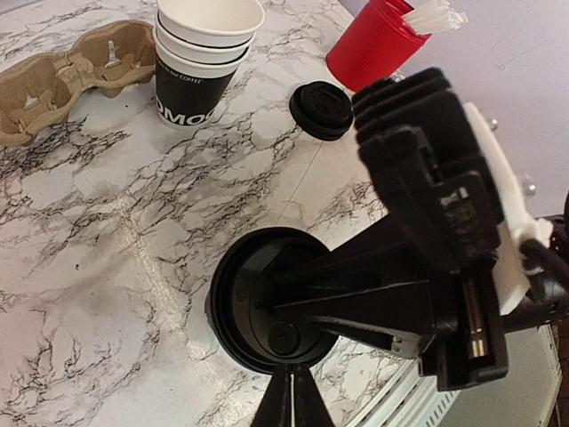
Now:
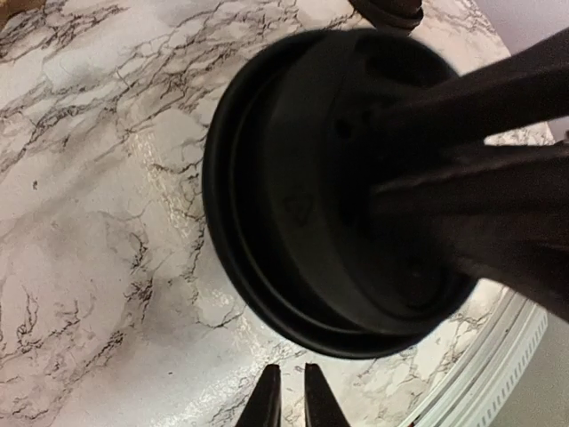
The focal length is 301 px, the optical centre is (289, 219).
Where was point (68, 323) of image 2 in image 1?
[103, 358]
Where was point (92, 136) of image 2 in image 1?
[115, 236]
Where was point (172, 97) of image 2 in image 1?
[167, 210]
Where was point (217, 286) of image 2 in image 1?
[200, 334]
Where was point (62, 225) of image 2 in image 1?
[98, 295]
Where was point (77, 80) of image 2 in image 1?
[100, 193]
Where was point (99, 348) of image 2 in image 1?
[124, 374]
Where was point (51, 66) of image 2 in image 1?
[79, 179]
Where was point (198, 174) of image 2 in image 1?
[186, 264]
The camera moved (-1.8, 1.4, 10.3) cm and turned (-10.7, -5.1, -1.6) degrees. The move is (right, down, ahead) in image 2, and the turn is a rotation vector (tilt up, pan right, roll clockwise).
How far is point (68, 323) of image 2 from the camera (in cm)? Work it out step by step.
Match in image 1: (103, 358)
Lens distortion: too large to triangulate
Depth by eye ≈ 12.8 cm
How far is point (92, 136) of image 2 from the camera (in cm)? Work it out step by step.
Match in image 1: (115, 236)
Lens distortion: too large to triangulate
Depth by eye ≈ 14.7 cm
